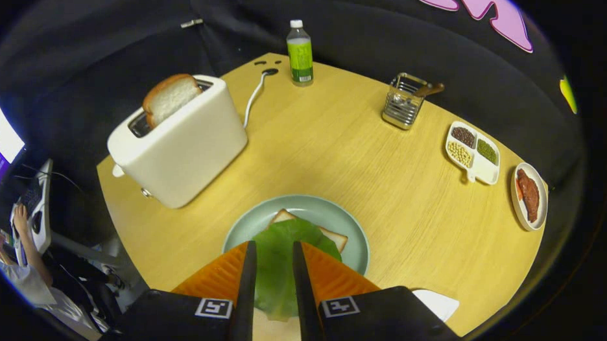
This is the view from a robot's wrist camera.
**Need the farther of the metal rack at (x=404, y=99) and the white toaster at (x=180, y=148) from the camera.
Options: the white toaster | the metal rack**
the metal rack

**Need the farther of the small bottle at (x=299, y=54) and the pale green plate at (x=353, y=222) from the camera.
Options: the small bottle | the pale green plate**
the small bottle

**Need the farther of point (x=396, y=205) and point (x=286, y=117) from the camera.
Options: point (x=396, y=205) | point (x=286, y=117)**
point (x=286, y=117)

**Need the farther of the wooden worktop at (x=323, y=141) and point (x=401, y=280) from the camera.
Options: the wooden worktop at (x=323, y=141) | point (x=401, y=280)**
the wooden worktop at (x=323, y=141)

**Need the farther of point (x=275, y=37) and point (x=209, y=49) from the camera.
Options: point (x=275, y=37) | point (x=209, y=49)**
point (x=209, y=49)

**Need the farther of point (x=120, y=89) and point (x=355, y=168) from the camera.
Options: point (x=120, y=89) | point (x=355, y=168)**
point (x=120, y=89)

